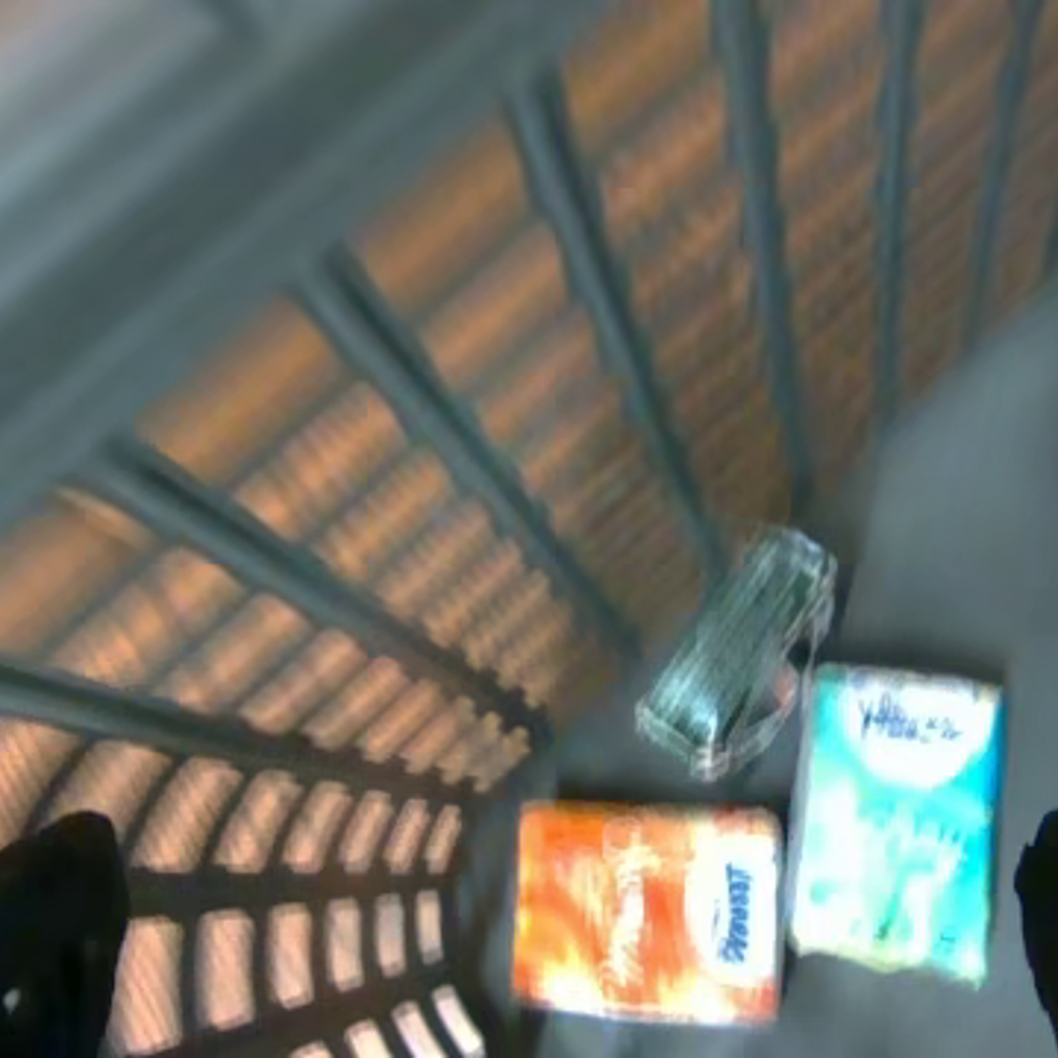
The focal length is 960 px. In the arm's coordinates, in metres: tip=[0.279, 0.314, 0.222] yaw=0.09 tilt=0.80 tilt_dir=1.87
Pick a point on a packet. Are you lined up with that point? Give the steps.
Packet: pixel (645, 880)
Where the gripper would land if lowered vertically: (693, 858)
Offset right in the picture ≈ -0.014 m
Offset up in the picture ≈ -0.006 m
Picture right, in the arm's axes = (cos(yaw), sin(yaw)) = (cos(0.09), sin(0.09)) = (0.996, 0.090)
Picture up, in the arm's axes = (-sin(yaw), cos(yaw)) = (-0.090, 0.996)
Move = offset right · picture right + offset up · picture up = -0.014 · (0.996, 0.090) + (-0.006) · (-0.090, 0.996) = (-0.013, -0.007) m
Target = tip + move = (0.279, 0.314) + (-0.013, -0.007) = (0.266, 0.307) m
Length of the move = √((-0.013)² + (-0.007)²) = 0.015 m
Lined up (within 0.02 m)? 0.015 < 0.02, so yes
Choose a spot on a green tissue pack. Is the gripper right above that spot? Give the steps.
Green tissue pack: pixel (897, 783)
Where the gripper would land if lowered vertically: (693, 858)
Offset right in the picture ≈ 0.054 m
Offset up in the picture ≈ 0.019 m
Picture right, in the arm's axes = (cos(yaw), sin(yaw)) = (cos(0.09), sin(0.09)) = (0.996, 0.090)
Picture up, in the arm's axes = (-sin(yaw), cos(yaw)) = (-0.090, 0.996)
Move = offset right · picture right + offset up · picture up = 0.054 · (0.996, 0.090) + 0.019 · (-0.090, 0.996) = (0.052, 0.024) m
Target = tip + move = (0.279, 0.314) + (0.052, 0.024) = (0.331, 0.338) m
Length of the move = √(0.052² + 0.024²) = 0.057 m
Lined up (within 0.02 m)? 0.057 ≥ 0.02, so no
